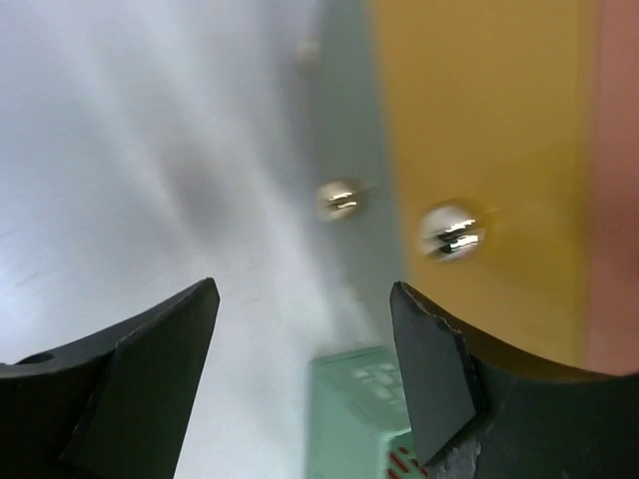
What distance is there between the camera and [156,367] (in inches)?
3.67

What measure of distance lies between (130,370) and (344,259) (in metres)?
0.208

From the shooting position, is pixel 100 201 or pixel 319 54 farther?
pixel 319 54

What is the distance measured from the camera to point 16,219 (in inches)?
7.59

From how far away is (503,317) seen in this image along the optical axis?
127 millimetres

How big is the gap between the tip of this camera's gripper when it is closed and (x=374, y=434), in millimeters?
121

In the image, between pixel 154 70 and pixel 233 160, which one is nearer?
pixel 154 70

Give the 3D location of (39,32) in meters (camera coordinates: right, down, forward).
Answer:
(-0.131, -0.100, 0.181)

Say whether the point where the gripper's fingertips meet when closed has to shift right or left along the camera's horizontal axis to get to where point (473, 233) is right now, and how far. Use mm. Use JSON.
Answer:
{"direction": "right", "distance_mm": 56}

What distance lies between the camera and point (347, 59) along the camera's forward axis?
24.7 centimetres

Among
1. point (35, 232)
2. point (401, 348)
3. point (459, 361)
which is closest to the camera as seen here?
point (459, 361)

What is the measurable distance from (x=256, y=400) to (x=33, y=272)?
0.159 m

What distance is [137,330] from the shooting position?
9.2cm

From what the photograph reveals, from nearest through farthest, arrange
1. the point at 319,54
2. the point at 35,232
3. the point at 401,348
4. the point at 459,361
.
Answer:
the point at 459,361 → the point at 401,348 → the point at 35,232 → the point at 319,54

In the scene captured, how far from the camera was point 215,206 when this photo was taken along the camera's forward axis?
233 millimetres

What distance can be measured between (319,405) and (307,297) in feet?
0.264

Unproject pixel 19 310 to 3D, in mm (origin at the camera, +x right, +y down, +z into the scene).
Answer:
(-157, 34, 202)

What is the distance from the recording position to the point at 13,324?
0.662 feet

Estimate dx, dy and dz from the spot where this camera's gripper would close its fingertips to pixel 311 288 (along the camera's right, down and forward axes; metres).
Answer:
(0.000, 0.014, 0.124)

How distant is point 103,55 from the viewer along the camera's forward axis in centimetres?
19.3

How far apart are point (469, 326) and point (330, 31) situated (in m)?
0.209

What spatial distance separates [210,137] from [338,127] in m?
0.083

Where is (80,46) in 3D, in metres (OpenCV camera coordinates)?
(-0.117, -0.097, 0.189)

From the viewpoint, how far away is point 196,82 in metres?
0.214

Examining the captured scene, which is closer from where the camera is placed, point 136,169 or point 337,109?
point 136,169

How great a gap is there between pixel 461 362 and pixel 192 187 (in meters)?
0.189

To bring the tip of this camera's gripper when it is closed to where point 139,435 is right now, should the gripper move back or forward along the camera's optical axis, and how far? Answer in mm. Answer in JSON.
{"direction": "back", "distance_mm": 64}
